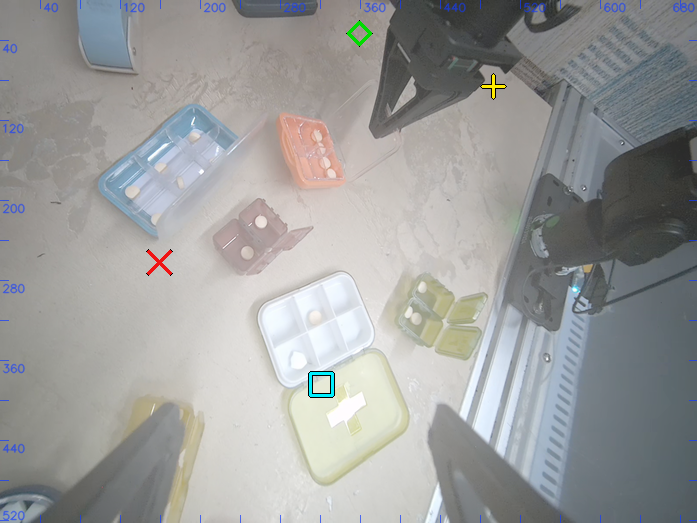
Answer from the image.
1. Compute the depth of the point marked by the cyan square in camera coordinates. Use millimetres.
246 millimeters.
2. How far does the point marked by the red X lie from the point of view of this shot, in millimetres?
219 millimeters.
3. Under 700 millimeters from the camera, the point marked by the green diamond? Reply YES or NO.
YES.
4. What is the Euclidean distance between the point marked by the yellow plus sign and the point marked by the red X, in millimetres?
507 millimeters.
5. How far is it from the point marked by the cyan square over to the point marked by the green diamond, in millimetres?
403 millimeters.
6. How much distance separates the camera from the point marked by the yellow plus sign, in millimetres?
466 millimeters.
